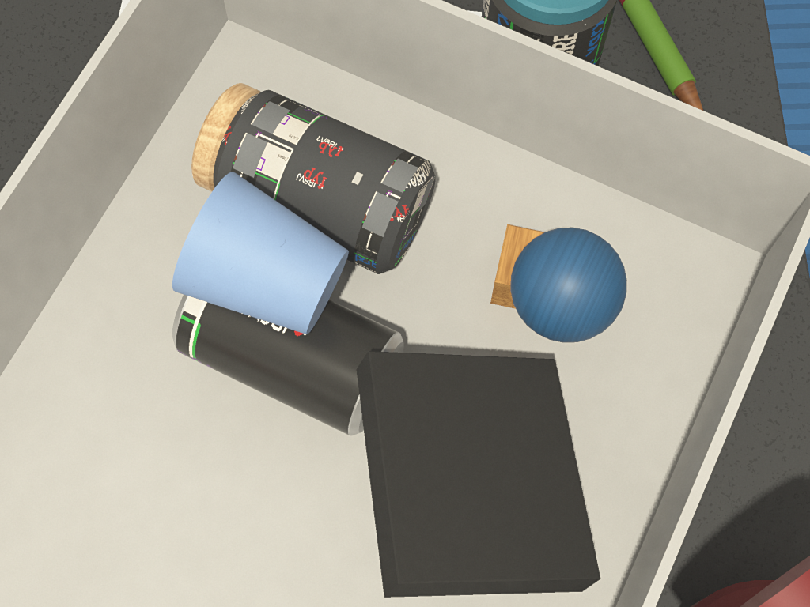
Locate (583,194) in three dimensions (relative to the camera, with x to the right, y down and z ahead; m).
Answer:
(0.115, -0.070, 0.807)

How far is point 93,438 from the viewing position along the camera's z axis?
0.75 metres

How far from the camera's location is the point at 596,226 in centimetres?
79.9

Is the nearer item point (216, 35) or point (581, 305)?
point (581, 305)

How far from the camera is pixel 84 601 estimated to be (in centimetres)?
71.6

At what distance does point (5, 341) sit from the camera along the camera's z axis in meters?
0.75

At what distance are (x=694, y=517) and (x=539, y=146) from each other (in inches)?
9.89

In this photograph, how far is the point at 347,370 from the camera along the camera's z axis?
69.7 centimetres

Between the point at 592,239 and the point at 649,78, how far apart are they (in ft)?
0.65

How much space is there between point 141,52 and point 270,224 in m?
0.16

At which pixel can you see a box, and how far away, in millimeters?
(473, 476), 658 millimeters

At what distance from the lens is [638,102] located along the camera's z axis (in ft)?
2.32

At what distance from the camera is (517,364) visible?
703mm

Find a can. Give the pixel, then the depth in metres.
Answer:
(288,356), 0.702 metres

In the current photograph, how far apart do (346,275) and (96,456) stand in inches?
7.34

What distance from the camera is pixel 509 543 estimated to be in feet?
2.12

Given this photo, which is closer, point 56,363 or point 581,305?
point 581,305

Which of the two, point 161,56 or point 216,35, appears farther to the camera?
point 216,35

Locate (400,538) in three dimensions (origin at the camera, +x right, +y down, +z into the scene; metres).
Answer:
(-0.002, 0.117, 0.626)
